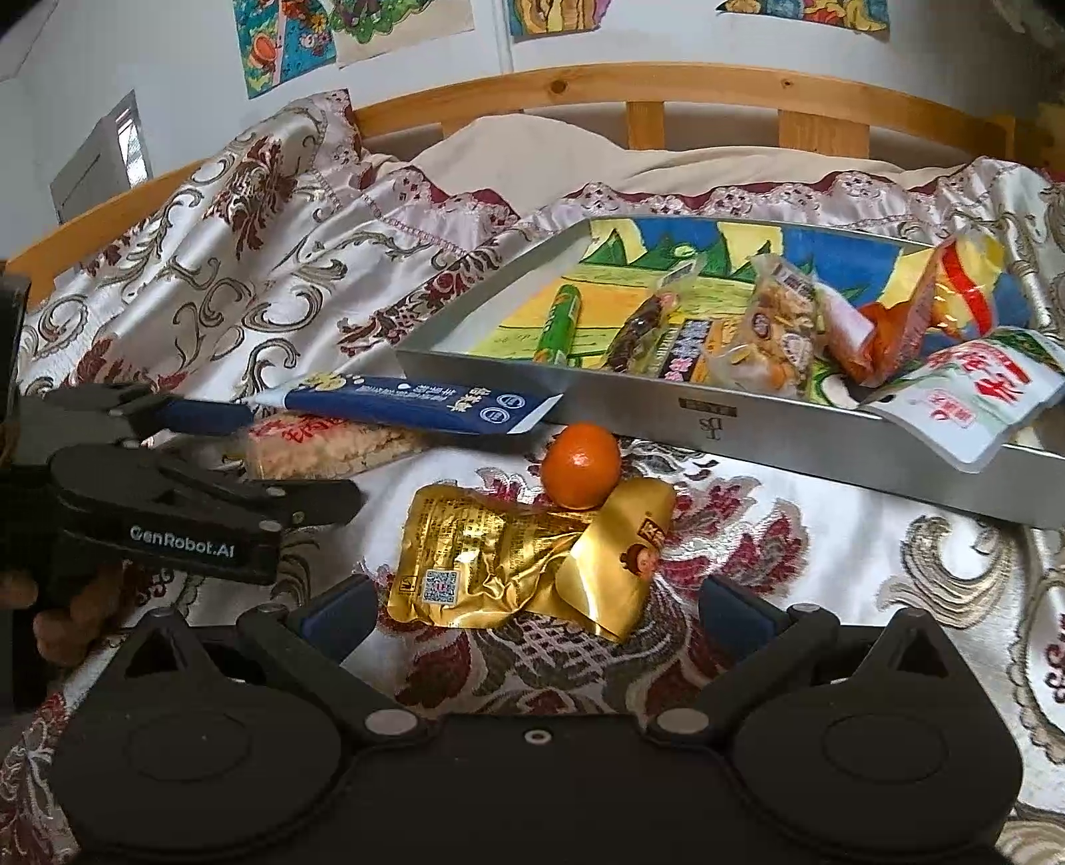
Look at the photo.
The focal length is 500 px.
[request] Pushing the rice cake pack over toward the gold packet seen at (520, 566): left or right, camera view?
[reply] right
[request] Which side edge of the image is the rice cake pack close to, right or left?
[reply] left
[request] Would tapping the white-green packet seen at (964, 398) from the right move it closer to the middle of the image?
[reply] yes
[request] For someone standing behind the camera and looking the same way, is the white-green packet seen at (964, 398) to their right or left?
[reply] right
